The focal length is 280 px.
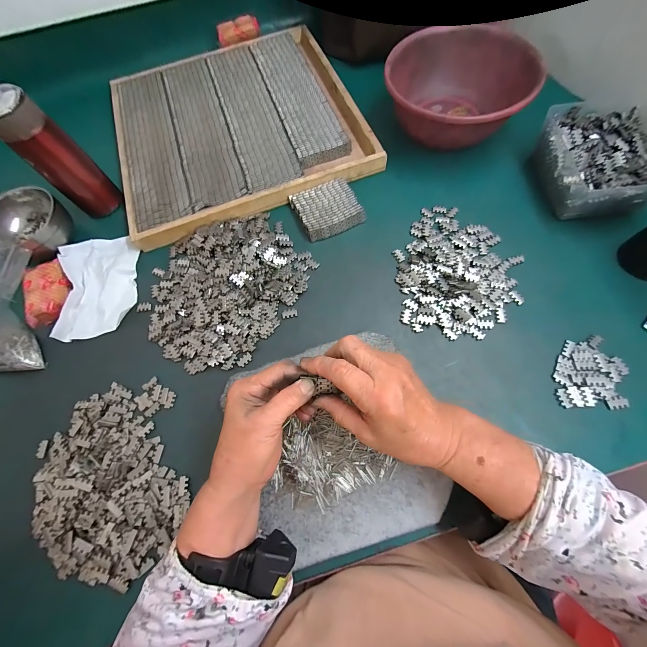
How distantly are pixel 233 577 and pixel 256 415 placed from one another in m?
0.137

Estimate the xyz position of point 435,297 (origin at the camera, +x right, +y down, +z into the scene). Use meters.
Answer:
(0.145, -0.034, 0.368)

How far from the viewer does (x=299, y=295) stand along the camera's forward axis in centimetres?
38.9

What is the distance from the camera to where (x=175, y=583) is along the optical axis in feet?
0.740

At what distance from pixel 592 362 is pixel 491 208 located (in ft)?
0.790

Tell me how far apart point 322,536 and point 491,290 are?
347 millimetres

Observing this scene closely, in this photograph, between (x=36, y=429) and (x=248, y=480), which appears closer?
(x=248, y=480)

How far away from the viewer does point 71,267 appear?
425 mm

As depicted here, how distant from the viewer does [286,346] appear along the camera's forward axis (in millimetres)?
372

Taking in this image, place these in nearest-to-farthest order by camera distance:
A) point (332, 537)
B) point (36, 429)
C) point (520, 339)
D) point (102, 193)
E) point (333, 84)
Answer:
point (332, 537)
point (520, 339)
point (36, 429)
point (102, 193)
point (333, 84)

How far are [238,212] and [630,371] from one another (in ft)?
1.765

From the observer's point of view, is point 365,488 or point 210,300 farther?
point 210,300

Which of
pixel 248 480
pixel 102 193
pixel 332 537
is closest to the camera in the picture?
pixel 248 480

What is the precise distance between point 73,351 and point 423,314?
48.5 cm

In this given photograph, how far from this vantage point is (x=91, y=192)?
0.451m

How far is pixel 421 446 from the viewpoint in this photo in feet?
0.750

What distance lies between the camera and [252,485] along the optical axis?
245 millimetres

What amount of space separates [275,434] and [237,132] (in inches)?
19.25

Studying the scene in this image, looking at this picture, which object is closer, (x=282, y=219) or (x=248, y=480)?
(x=248, y=480)

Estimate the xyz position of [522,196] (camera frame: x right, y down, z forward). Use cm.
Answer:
(29.4, -18.8, 42.0)

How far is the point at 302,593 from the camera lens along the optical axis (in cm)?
26.8

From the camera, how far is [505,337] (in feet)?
1.142

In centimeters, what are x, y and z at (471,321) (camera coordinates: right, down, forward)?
(18.5, -0.3, 35.6)
